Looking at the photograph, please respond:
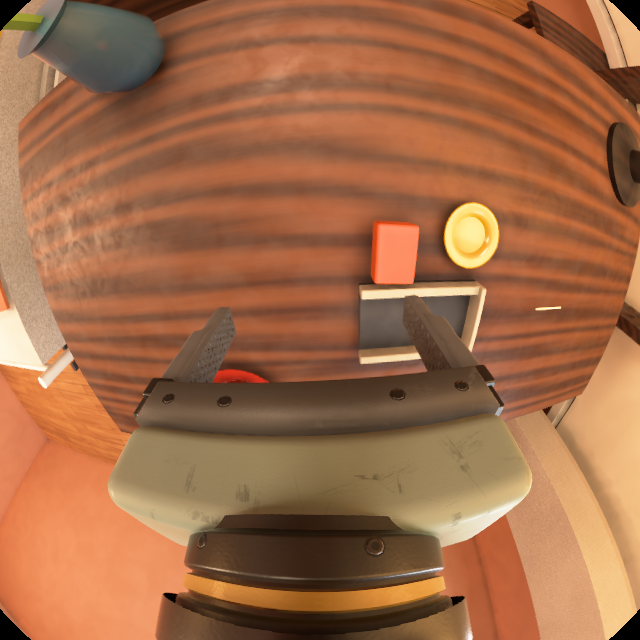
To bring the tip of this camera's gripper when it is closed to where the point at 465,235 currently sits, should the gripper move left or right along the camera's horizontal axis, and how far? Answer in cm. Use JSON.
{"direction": "right", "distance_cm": 18.9}

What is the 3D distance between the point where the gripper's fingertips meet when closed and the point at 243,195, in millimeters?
199

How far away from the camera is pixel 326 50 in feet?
0.60

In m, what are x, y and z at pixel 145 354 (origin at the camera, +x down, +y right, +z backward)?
(0.061, -0.308, -0.385)

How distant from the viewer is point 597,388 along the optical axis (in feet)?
2.12

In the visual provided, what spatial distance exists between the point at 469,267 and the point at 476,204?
84mm

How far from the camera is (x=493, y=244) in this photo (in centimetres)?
28.3

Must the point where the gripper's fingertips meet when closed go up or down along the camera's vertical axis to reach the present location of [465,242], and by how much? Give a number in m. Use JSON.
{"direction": "up", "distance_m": 0.097}

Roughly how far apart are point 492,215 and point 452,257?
0.08 m

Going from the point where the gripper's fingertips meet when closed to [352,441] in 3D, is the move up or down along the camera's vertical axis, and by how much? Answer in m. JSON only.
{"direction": "down", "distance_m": 0.032}

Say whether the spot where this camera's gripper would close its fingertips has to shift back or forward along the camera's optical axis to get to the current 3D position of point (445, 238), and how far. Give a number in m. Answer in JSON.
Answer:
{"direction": "forward", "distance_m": 0.119}

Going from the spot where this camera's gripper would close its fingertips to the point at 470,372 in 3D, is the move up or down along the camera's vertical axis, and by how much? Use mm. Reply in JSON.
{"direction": "down", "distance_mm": 20}

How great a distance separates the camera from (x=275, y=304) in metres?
0.34

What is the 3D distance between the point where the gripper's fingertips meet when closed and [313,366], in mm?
239

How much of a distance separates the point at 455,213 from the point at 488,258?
0.08 m

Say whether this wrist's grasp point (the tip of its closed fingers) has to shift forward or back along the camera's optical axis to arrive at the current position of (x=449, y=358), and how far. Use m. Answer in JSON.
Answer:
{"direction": "back", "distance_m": 0.064}

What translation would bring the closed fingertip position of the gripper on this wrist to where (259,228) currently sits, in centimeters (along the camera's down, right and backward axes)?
(-10.6, -7.0, -12.8)

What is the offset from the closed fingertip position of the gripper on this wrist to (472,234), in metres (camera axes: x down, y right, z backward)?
(-0.108, 0.200, -0.122)

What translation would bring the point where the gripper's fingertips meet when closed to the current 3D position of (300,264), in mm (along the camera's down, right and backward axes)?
(-65, -22, -151)

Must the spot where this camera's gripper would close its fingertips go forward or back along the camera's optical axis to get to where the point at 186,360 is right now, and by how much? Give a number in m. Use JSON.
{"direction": "back", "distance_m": 0.054}
